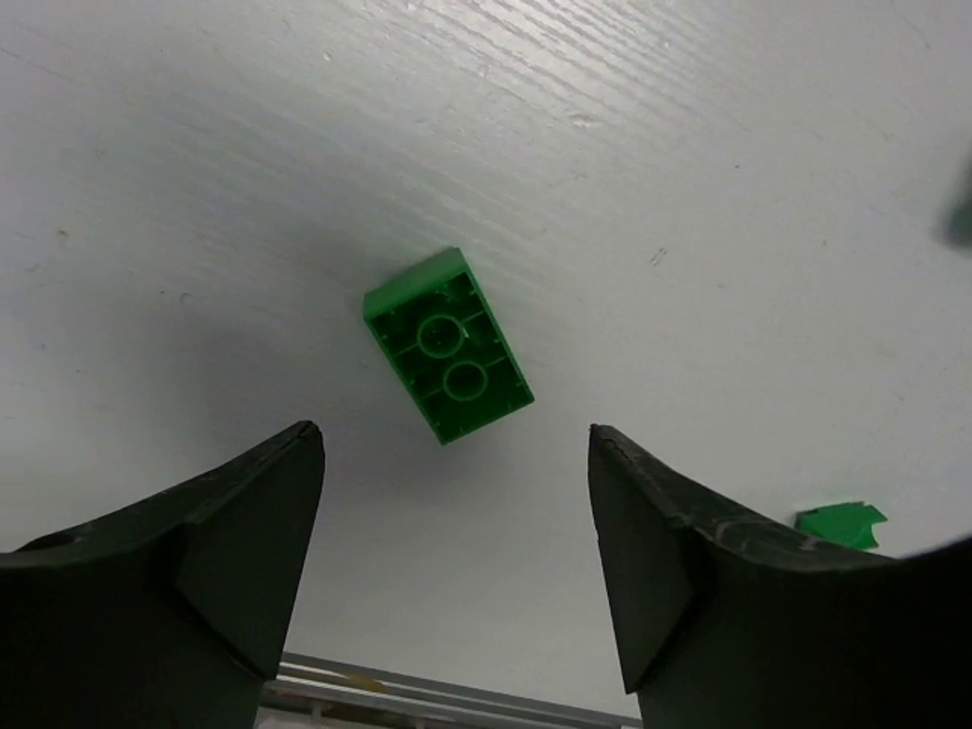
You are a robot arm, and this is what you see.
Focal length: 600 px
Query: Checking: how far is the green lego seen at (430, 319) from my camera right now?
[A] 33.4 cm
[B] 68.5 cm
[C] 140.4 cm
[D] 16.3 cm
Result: [D]
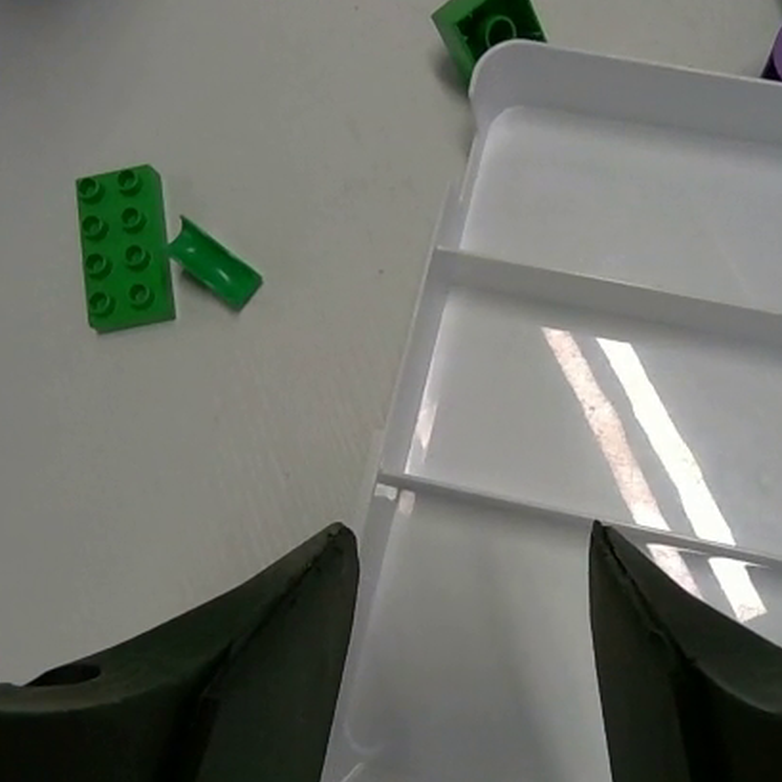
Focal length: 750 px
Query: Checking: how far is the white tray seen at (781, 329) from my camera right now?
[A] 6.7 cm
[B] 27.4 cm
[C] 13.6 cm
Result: [B]
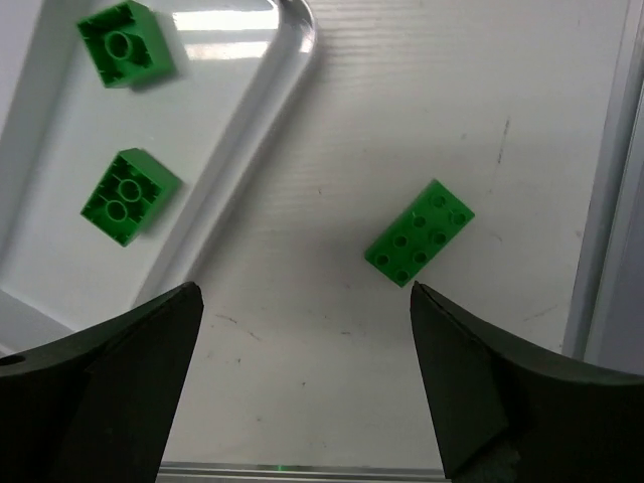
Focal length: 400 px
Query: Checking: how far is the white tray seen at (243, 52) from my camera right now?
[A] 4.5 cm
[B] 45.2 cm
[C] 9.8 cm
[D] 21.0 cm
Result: [D]
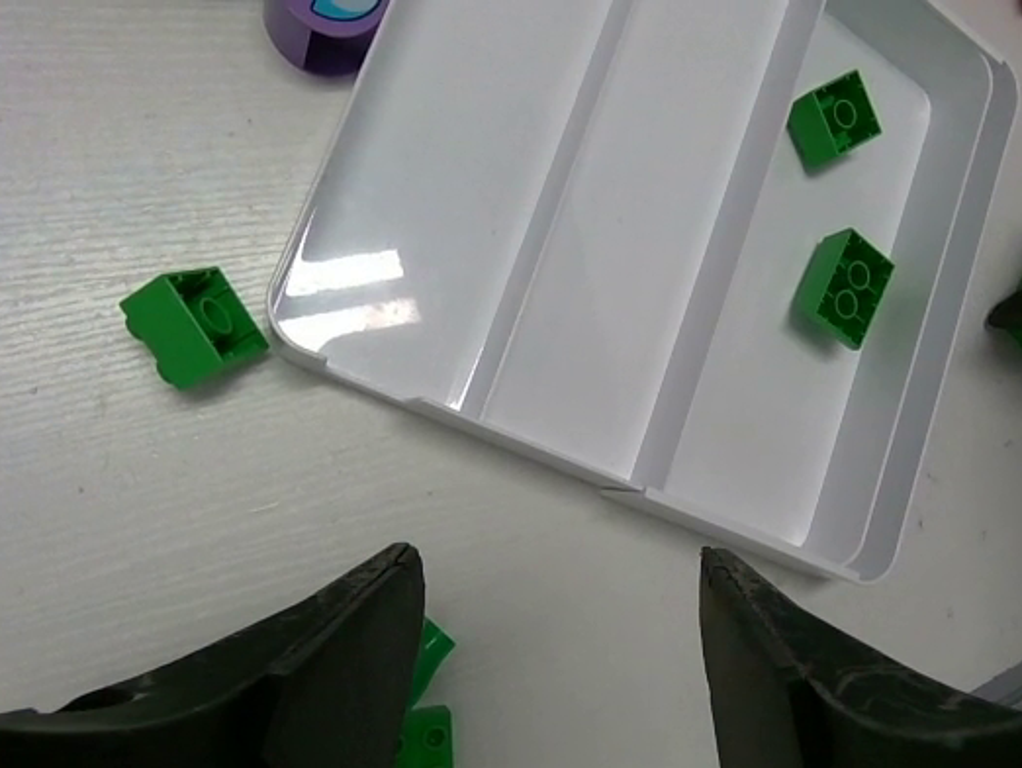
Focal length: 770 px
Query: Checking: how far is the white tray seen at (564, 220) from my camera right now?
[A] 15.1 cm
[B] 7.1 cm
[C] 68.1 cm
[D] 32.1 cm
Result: [D]
